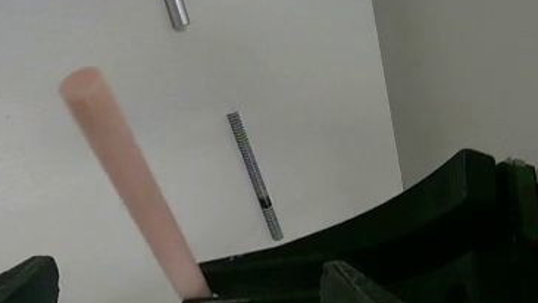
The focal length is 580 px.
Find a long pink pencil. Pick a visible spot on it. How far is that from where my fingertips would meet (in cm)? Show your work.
Where the fingertips would meet: at (186, 270), depth ≈ 14.9 cm
Long pink pencil: at (87, 93), depth ≈ 16.0 cm
Ahead = object depth - fingertip depth = 16.0 - 14.9 = 1.1 cm
Right of the fingertips ≈ -2.8 cm
Down from the fingertips ≈ -4.8 cm
Total distance = √(ahead² + right² + down²) = √(1.1² + (-2.8)² + (-4.8)²) = 5.7 cm
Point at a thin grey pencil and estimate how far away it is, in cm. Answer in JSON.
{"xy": [234, 118], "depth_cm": 50.7}
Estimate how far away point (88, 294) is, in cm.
39.3
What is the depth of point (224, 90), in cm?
50.4
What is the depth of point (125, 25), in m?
0.427
